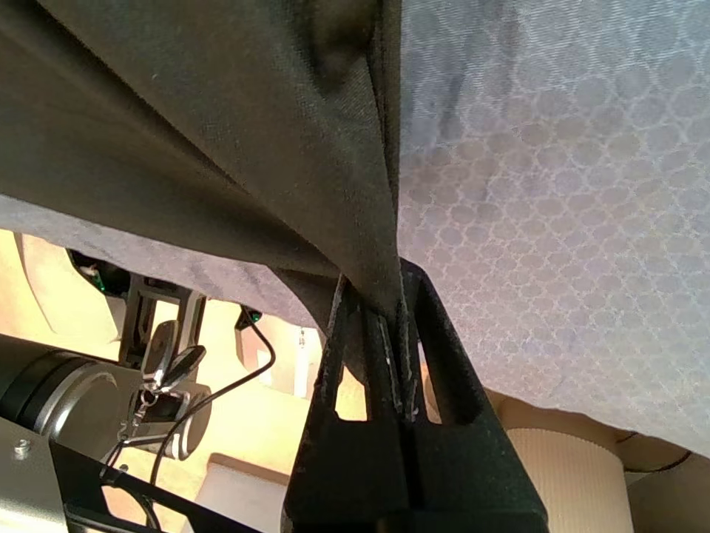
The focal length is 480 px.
<question>Distance of the spot at (92, 406) from the lens? Measure in centimetres.</question>
<answer>43.5</answer>
<question>depth of the spot at (21, 469)
Measure in centimetres.</question>
<answer>32.4</answer>
<question>Compute the depth of the spot at (97, 309) in camera coordinates. Measure in centimetres.</question>
<answer>83.3</answer>
<question>distance from camera to the spot at (600, 154)? Measure in centimetres.</question>
<answer>11.3</answer>
<question>Distance to the spot at (490, 316) exceeds distance to the spot at (413, 222) by how much? Measure in centimetres.</question>
<answer>2.6</answer>
<question>The spot at (510, 323) — depth? Measure in centimetres.</question>
<answer>16.9</answer>
